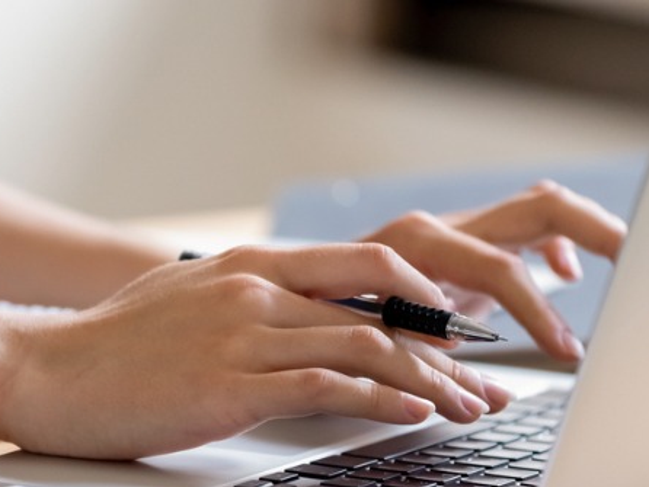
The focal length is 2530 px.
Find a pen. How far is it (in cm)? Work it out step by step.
Location: (408, 316)
Edges: (178, 256), (504, 339)
Apparent size = sqrt((504 - 178)^2 + (339 - 256)^2) = 336 px
True size ≈ 10.8 cm
Depth = focal length * true size / apparent size = 2530 * 10.8 / 336 = 81.3 cm
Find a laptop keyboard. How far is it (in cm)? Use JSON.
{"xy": [428, 471], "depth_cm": 79.1}
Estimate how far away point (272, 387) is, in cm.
78.3
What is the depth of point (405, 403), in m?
0.793
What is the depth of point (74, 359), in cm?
81.3
